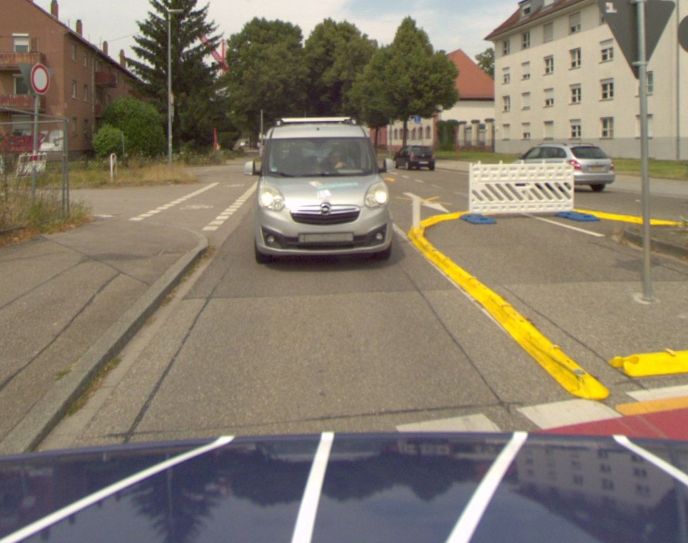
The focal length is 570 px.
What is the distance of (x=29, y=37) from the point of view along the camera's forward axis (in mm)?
35801

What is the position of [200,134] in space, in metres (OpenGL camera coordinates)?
(-12.74, 11.91, -48.42)

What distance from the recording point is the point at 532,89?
48223 millimetres

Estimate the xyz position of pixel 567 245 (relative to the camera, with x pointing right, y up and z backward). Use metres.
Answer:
(3.36, 0.43, -8.81)

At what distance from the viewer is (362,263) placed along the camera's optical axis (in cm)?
705

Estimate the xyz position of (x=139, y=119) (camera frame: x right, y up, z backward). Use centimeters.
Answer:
(-1571, 1150, -4186)

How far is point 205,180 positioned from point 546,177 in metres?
16.5

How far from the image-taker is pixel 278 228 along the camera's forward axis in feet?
21.5

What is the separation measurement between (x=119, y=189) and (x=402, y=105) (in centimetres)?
2677

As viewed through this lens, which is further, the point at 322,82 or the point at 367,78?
the point at 322,82

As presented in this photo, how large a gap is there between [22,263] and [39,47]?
36386mm

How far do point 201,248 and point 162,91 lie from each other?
39158 mm

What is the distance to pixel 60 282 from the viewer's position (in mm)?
6461

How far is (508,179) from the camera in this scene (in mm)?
10948

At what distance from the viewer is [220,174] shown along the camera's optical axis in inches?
1055

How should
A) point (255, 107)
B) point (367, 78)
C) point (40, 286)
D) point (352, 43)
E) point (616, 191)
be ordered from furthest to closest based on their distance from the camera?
1. point (255, 107)
2. point (352, 43)
3. point (367, 78)
4. point (616, 191)
5. point (40, 286)

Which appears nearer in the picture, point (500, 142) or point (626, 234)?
point (626, 234)

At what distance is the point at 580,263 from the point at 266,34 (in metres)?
68.0

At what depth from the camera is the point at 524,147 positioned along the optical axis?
5069 centimetres

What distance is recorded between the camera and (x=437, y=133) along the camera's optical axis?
237 feet

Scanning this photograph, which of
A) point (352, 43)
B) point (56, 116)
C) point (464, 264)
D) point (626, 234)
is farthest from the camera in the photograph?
point (352, 43)

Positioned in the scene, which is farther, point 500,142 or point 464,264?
point 500,142

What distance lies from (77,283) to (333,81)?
215 feet
